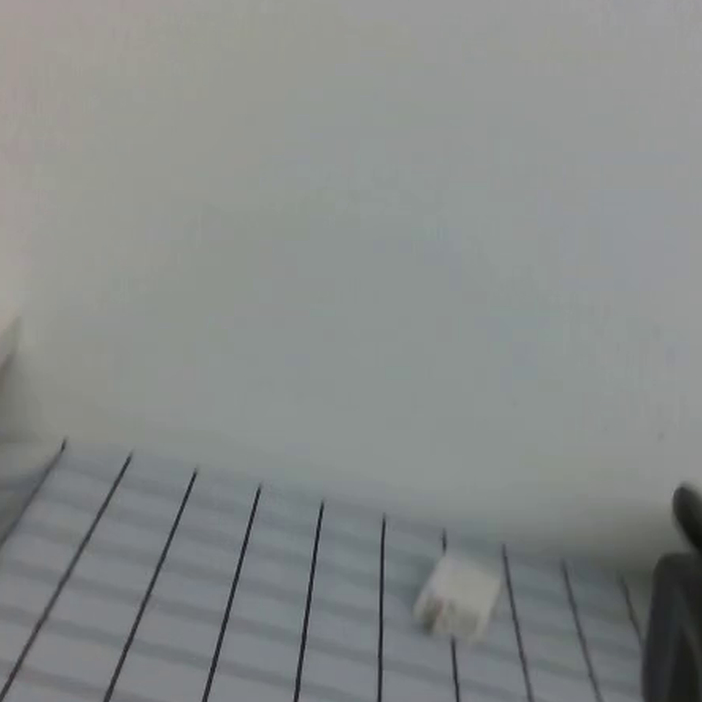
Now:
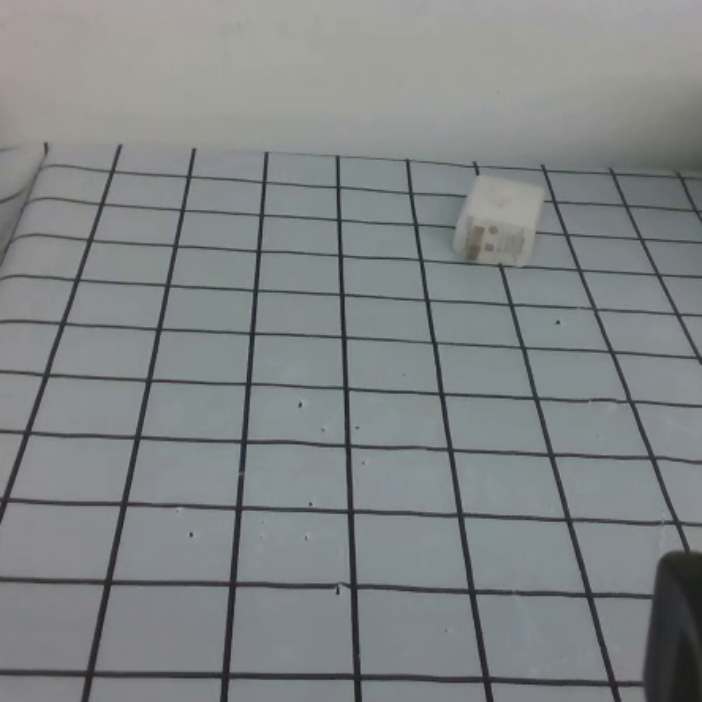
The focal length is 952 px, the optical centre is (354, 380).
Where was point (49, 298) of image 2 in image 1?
[35, 592]
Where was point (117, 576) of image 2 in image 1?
out of view
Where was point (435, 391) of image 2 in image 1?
out of view
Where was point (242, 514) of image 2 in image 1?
out of view
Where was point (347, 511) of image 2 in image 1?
out of view
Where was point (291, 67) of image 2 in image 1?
[299, 418]
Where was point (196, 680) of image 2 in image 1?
out of view
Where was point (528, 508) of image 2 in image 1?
out of view
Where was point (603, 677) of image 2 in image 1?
out of view
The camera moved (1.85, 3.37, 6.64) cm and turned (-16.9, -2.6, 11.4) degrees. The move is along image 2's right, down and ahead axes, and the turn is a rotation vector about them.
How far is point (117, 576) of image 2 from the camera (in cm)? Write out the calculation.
Same point in image 1: out of view, so can't triangulate
Depth by eye ≈ 40.5 cm
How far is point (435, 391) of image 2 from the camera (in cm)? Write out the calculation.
Same point in image 1: out of view, so can't triangulate
Depth by eye ≈ 51.4 cm
